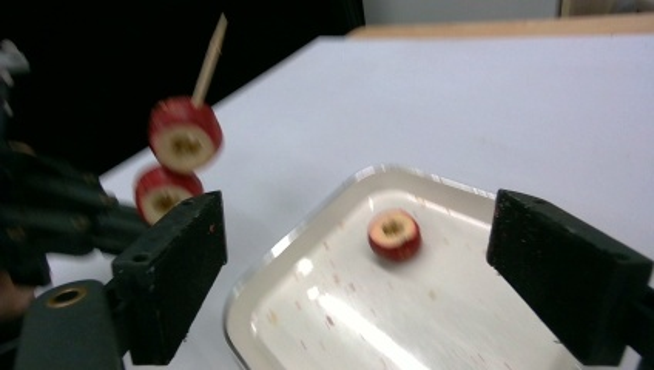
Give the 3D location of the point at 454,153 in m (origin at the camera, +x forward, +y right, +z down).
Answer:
(0.250, 0.095, -0.023)

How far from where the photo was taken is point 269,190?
294mm

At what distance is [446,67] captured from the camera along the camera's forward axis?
1.180 ft

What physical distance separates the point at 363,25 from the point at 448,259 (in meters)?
1.55

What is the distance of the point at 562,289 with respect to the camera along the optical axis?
73 mm

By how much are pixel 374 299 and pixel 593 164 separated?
0.513 feet

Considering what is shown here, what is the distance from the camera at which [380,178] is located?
0.24 metres

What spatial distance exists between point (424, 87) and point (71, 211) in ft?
1.02

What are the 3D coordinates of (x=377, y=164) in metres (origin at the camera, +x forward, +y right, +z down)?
(0.271, 0.041, -0.016)

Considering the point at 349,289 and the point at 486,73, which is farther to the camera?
the point at 486,73

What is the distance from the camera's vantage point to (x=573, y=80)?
269mm

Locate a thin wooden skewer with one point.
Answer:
(210, 60)

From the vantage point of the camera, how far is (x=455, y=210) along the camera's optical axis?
204 mm

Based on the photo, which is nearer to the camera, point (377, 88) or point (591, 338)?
point (591, 338)

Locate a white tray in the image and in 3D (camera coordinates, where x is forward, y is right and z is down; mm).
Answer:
[324, 307], at (185, -1, 68)

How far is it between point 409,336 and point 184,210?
0.408ft

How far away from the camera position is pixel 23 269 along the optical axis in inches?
6.13

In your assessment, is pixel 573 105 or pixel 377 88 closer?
pixel 573 105

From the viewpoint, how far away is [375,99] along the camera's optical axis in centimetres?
35.8
